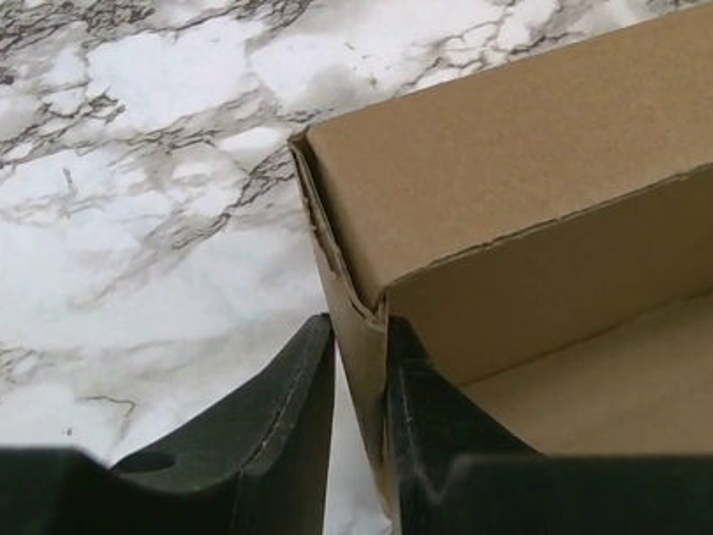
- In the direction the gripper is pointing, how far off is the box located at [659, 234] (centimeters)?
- The box located at [659, 234]: 2.4 cm.
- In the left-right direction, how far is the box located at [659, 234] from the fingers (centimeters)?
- Estimate: 7.0 cm to the right.
